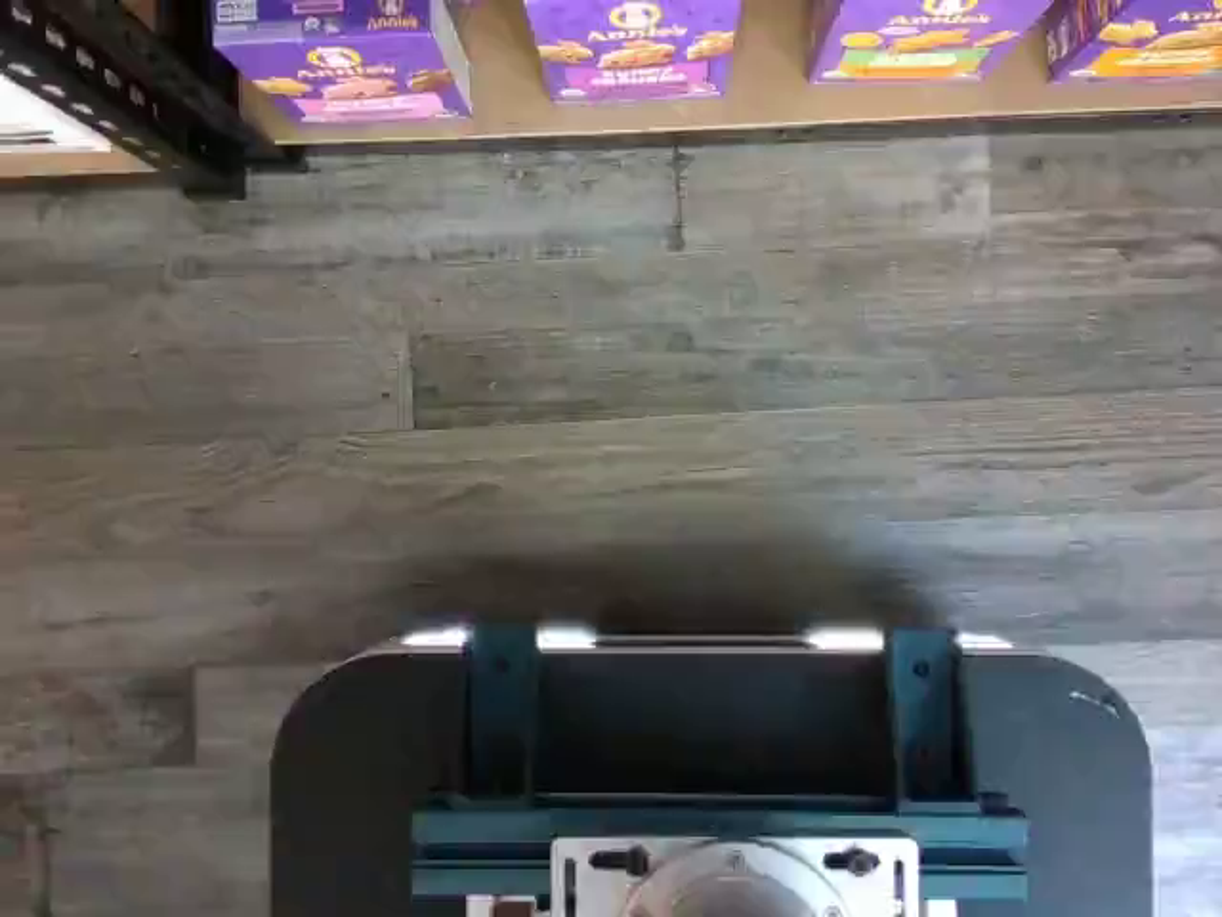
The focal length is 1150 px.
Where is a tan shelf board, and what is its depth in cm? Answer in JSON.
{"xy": [770, 90], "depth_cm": 92.4}
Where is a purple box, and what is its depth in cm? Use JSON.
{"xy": [337, 62], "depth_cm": 76.5}
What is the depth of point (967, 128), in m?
0.990
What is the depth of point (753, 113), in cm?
92.5
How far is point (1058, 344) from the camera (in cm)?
98.4
